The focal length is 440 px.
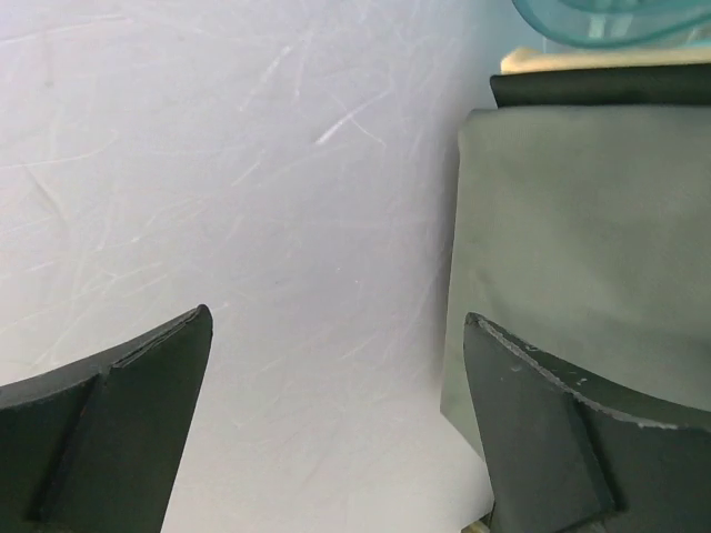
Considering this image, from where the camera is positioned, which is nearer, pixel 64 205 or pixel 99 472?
pixel 99 472

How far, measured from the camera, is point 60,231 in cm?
17.4

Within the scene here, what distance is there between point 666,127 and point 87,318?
24.9 centimetres

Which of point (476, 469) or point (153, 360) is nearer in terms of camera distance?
point (153, 360)

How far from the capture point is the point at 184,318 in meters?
0.132

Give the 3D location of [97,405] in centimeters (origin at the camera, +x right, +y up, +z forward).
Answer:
(-5.0, -2.6, 8.3)

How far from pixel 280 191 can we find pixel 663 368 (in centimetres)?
18.6

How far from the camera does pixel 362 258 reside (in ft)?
0.841

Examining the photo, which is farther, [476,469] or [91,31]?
[476,469]

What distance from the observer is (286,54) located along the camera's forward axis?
0.664ft

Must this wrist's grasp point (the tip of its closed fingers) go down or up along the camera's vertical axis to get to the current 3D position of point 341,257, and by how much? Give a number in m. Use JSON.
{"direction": "up", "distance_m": 0.025}

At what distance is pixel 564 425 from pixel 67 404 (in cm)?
8.8

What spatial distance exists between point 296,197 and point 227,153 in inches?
1.60

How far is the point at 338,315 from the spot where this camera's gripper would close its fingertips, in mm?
109

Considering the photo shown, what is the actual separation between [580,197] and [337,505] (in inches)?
9.93

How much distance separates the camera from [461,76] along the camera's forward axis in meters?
0.258

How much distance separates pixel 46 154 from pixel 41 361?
0.086 metres

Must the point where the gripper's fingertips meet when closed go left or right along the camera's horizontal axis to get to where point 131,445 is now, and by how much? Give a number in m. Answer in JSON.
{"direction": "left", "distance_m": 0.044}

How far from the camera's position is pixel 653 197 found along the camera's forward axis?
171 mm

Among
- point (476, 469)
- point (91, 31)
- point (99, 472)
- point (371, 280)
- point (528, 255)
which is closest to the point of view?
point (99, 472)

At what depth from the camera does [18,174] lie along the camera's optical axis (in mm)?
163

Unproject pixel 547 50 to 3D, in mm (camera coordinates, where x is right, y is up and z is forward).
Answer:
(101, 115, 225)

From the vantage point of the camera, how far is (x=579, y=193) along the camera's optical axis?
0.644 ft

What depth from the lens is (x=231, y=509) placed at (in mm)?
256

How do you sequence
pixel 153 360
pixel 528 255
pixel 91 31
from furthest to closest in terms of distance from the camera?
pixel 528 255, pixel 91 31, pixel 153 360

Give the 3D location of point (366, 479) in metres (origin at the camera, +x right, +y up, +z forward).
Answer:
(0.009, -0.151, 0.310)

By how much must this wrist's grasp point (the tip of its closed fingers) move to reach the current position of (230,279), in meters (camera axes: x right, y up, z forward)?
(-0.056, 0.013, 0.068)
